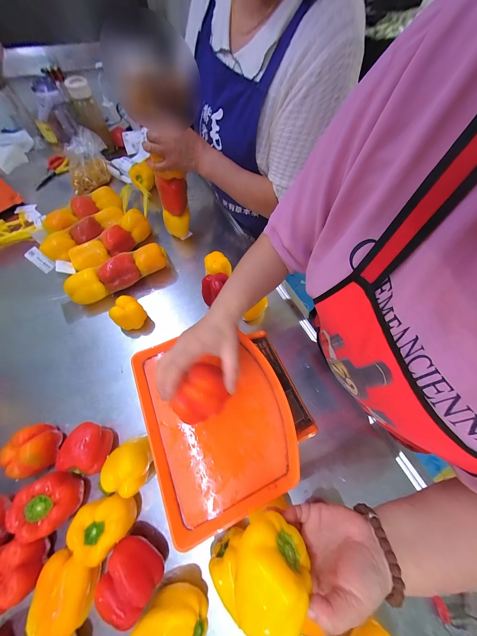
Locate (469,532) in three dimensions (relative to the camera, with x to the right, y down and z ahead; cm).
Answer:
(24.9, 23.1, 22.6)

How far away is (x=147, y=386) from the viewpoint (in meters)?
0.366

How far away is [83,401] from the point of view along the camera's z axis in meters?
0.469

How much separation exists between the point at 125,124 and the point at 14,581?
1647mm

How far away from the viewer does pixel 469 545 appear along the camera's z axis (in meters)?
0.221

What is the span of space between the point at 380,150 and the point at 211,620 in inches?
25.98

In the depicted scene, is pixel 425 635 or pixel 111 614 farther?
pixel 425 635

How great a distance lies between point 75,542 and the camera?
1.004 feet

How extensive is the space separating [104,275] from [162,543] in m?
0.576

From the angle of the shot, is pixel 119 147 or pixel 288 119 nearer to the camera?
pixel 288 119

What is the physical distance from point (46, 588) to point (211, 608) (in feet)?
0.818

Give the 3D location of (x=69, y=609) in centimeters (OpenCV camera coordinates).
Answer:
(-22.9, 39.5, 28.4)

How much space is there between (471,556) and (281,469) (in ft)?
0.664

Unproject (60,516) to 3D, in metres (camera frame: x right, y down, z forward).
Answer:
(-0.284, 0.317, 0.335)

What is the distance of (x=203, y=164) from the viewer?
47.7cm

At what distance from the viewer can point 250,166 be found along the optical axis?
509mm

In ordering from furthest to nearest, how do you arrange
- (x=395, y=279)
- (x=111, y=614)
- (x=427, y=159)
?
1. (x=111, y=614)
2. (x=395, y=279)
3. (x=427, y=159)

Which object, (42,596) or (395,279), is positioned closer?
(395,279)

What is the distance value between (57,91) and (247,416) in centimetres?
145.0

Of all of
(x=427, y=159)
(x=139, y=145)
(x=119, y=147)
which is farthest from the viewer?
(x=119, y=147)

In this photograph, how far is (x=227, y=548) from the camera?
331mm

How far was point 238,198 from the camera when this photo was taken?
1.733ft

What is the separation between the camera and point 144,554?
32.5 cm
